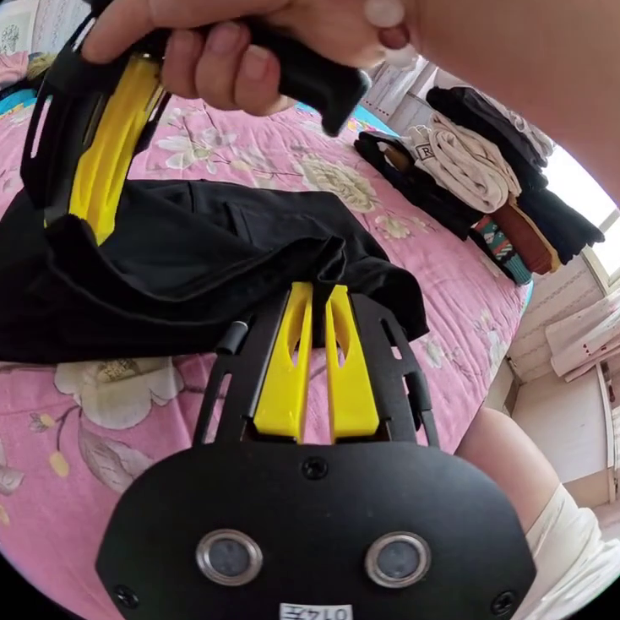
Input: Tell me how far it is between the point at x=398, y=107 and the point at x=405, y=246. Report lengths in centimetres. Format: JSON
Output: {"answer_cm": 222.9}
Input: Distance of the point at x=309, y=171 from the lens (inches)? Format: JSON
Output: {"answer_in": 17.1}
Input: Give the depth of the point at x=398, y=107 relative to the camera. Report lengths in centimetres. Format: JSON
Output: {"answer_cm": 161.8}
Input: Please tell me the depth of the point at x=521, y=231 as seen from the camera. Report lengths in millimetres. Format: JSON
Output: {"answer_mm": 559}
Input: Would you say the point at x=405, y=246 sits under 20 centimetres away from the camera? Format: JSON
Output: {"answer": false}
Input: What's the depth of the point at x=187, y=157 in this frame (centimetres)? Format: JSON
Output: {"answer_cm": 29.5}
